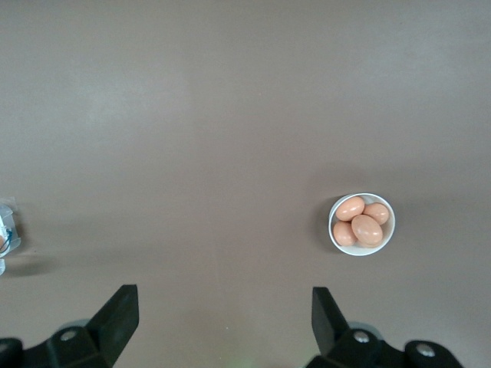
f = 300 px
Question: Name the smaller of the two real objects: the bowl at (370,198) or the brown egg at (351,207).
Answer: The brown egg.

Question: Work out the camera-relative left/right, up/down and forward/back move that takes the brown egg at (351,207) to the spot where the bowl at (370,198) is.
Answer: Right 1.6 inches, up 0.6 inches, forward 0.6 inches.

